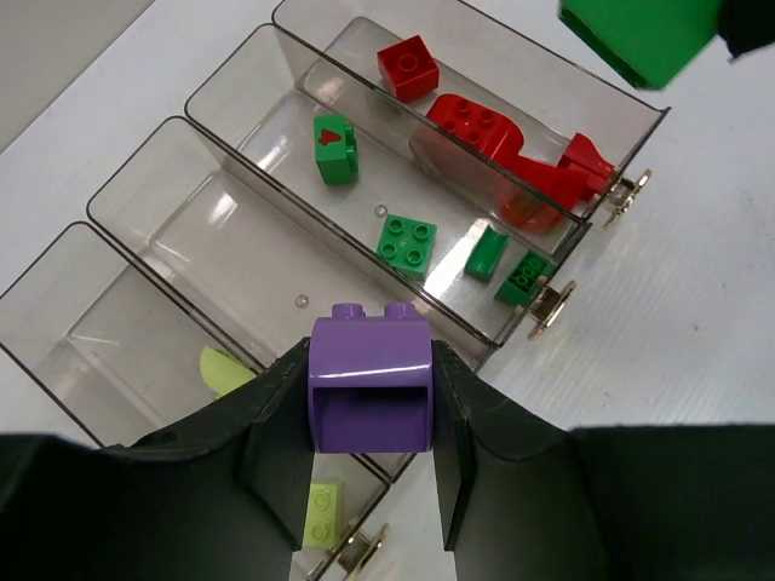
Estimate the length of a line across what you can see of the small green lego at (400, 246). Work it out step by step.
Physical size ≈ 3.1 cm
Endpoints: (379, 241), (429, 253)
Size in pixels = sqrt((429 - 379)^2 + (253 - 241)^2) = 51 px
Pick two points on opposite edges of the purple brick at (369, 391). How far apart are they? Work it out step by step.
Physical size ≈ 3.5 cm
Endpoints: (369, 317), (369, 452)
Size in pixels = 452 - 317 = 135 px
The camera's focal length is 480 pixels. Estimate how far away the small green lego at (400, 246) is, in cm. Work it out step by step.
Depth = focal length * physical size / size in pixels = 480 * 3.1 / 51 = 29.2 cm
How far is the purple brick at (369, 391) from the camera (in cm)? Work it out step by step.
Depth = focal length * physical size / size in pixels = 480 * 3.5 / 135 = 12.4 cm
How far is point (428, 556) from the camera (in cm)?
26.3
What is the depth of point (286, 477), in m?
0.098
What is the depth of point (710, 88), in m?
0.319
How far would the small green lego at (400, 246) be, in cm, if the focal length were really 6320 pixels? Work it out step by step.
Depth = focal length * physical size / size in pixels = 6320 * 3.1 / 51 = 384.2 cm
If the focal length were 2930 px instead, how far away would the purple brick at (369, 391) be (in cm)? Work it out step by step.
Depth = focal length * physical size / size in pixels = 2930 * 3.5 / 135 = 76.0 cm
